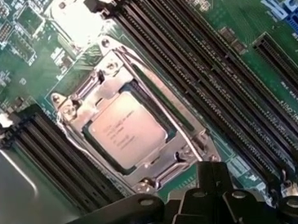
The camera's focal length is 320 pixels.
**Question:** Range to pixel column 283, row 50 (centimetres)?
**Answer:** 15.7 centimetres

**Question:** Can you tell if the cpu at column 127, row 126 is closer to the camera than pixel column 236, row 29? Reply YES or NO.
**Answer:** NO

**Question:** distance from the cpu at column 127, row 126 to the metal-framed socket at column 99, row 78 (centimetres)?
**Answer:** 3.4 centimetres

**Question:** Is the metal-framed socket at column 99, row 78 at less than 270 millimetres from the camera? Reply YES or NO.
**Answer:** YES

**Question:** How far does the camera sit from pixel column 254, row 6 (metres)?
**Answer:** 0.154 metres

